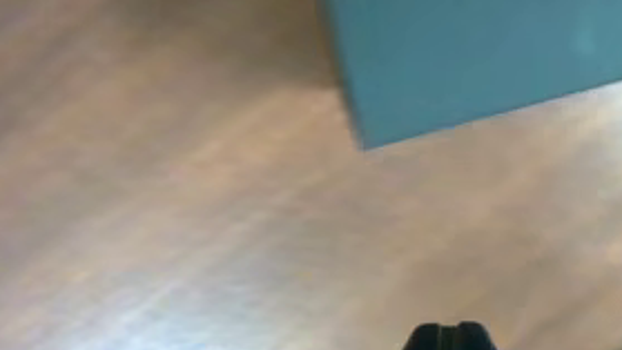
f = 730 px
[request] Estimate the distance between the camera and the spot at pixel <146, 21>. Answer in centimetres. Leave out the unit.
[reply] 31.7
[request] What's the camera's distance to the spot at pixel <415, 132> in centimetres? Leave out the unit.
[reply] 25.4
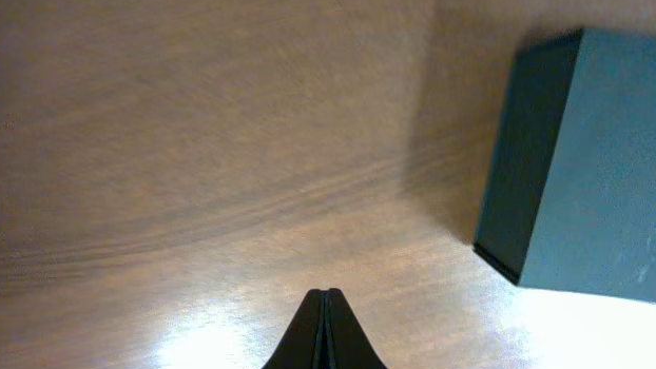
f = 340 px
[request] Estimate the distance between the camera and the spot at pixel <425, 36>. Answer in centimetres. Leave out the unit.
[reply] 29.7
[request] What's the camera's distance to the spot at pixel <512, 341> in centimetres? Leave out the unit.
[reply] 35.1
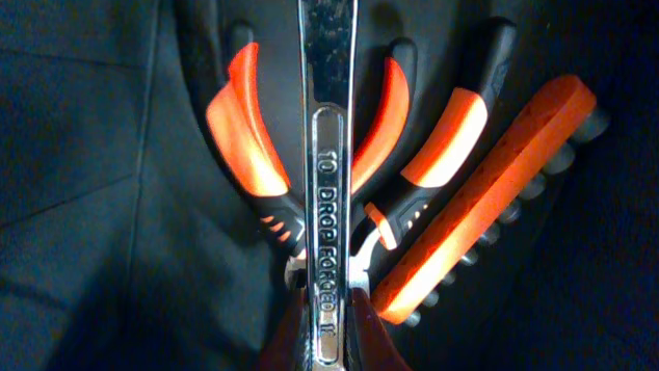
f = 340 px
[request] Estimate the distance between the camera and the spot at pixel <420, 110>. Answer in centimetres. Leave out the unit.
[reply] 13.3
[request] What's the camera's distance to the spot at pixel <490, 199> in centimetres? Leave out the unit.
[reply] 13.0
